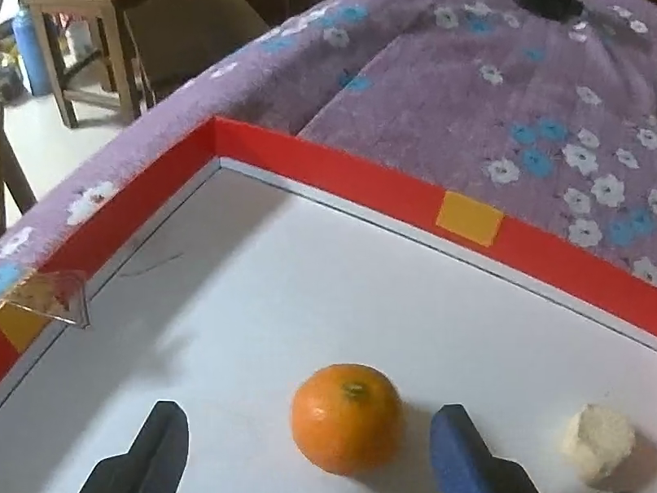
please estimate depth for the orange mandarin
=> about 0.131 metres
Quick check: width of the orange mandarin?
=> about 0.033 metres
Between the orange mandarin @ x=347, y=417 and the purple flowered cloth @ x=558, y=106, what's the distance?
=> about 0.279 metres
